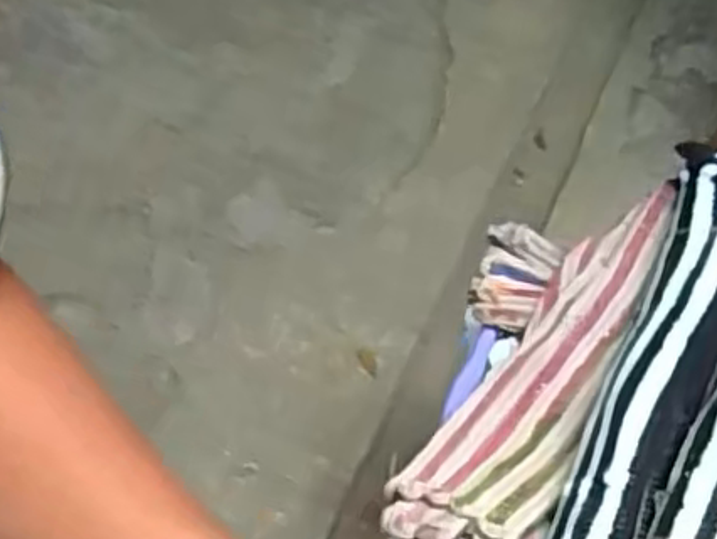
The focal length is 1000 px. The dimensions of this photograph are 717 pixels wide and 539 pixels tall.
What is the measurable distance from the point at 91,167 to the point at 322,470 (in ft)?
1.971

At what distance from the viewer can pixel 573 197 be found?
162.4 cm

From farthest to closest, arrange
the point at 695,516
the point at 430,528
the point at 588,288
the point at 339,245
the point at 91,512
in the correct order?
the point at 339,245
the point at 588,288
the point at 430,528
the point at 695,516
the point at 91,512

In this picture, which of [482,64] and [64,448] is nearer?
[64,448]

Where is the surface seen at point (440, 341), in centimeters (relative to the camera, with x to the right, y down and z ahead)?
(11.7, 10.3, 143.2)

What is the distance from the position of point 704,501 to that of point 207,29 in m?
1.322

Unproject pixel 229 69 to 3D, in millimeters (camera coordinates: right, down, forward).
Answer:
(-204, -315, 1653)

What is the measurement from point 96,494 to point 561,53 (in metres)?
1.604

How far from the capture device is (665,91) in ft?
5.852

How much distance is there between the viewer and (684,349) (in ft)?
2.246

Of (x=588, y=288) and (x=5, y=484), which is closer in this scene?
(x=5, y=484)

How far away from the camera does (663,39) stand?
5.938 ft

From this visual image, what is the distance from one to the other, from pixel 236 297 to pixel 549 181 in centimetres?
55.8

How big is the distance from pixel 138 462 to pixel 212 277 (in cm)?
112.7

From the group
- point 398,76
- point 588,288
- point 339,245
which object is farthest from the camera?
point 398,76

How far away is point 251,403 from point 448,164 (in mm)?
534

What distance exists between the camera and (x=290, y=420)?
1381 mm

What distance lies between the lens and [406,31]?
1791 millimetres

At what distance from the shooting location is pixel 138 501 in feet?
1.104

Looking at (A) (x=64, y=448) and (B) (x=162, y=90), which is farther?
(B) (x=162, y=90)

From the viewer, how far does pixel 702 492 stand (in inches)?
23.16

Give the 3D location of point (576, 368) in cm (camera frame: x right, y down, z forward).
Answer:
(16.4, 7.4, 74.5)

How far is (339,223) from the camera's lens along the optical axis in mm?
1552
